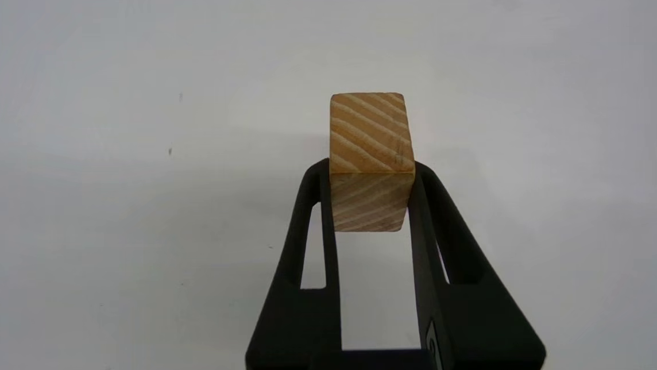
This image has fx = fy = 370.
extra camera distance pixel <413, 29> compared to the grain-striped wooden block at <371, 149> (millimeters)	84
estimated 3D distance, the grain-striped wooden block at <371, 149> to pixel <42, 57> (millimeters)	193
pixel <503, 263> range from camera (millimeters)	204
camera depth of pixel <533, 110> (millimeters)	203
